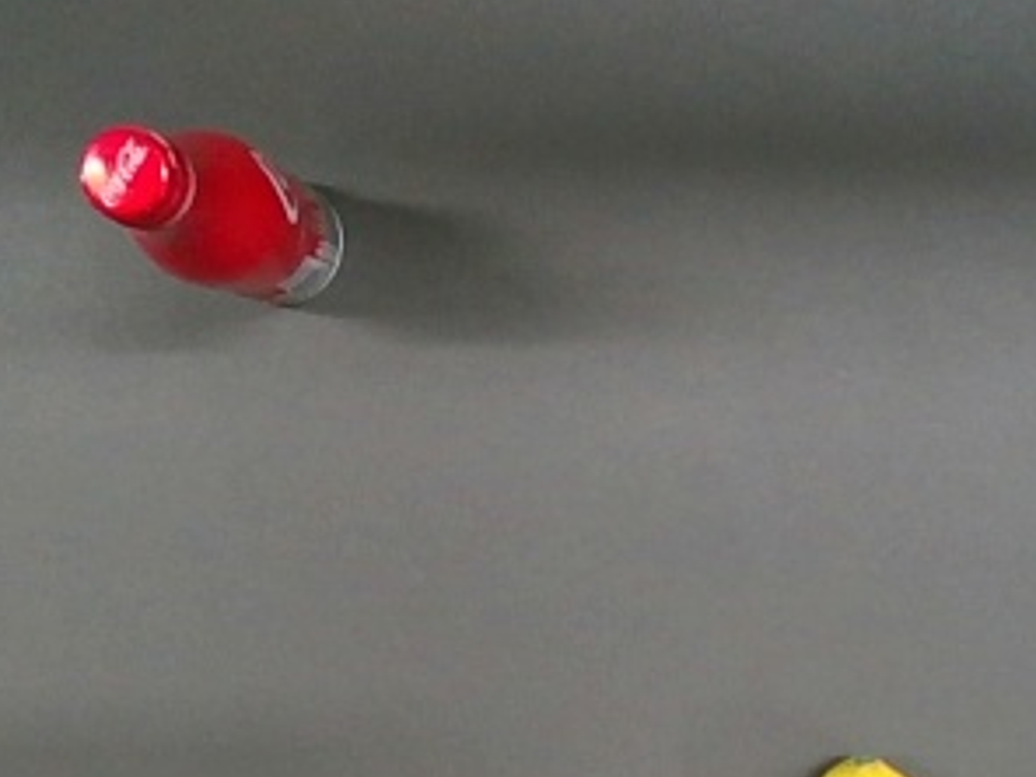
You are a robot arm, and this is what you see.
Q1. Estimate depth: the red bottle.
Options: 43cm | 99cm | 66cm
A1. 43cm

